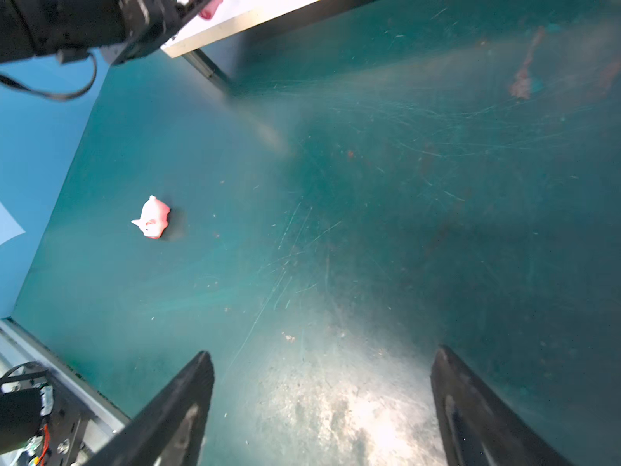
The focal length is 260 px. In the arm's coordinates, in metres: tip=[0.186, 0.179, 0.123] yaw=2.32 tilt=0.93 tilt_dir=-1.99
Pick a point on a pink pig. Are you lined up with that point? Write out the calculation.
Pink pig: pixel (154, 217)
Going straight down, the gripper lands at: (386, 341)
Offset right in the picture ≈ -0.277 m
Offset up in the picture ≈ 0.131 m
Picture right, in the arm's axes = (cos(yaw), sin(yaw)) = (cos(2.32), sin(2.32)) = (-0.681, 0.732)
Picture up, in the arm's axes = (-sin(yaw), cos(yaw)) = (-0.732, -0.681)
Move = offset right × picture right + offset up × picture up = -0.277 × (-0.681, 0.732) + 0.131 × (-0.732, -0.681) = (0.093, -0.292) m
Target = tip + move = (0.186, 0.179) + (0.093, -0.292) = (0.279, -0.113) m
Distance to move = √(0.093² + (-0.292)²) = 0.306 m
Lined up (within 0.02 m)? 0.306 ≥ 0.02, so no
